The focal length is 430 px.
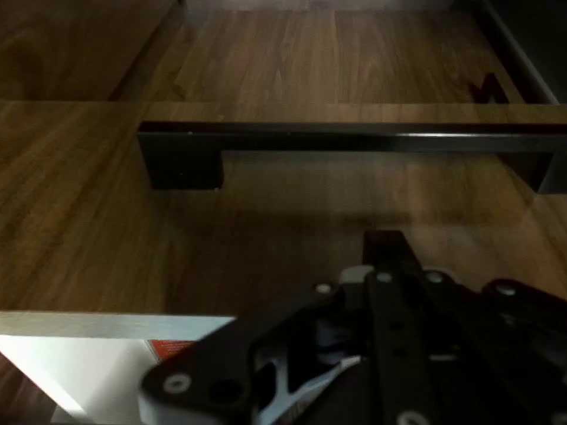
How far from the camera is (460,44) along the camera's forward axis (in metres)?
0.727

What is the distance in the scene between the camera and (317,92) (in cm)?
61.2

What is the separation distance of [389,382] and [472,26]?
0.869m

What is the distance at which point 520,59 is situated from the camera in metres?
0.615

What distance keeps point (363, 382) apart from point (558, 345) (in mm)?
55

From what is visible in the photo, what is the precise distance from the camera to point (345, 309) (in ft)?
0.398

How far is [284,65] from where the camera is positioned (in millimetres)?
672

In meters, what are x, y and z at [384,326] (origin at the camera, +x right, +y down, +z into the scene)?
(0.023, 0.025, 0.095)

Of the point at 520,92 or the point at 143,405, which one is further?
the point at 520,92

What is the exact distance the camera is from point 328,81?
63.3 cm

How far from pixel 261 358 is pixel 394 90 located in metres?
0.583

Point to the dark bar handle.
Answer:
[383,138]

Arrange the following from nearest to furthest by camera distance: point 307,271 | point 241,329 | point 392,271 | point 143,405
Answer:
point 143,405 → point 241,329 → point 392,271 → point 307,271

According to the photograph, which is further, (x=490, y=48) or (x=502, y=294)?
(x=490, y=48)

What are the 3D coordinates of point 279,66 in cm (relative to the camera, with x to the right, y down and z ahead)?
(-0.6, -22.5, 66.9)

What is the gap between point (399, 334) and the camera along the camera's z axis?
9.2 cm

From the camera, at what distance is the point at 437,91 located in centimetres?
61.2
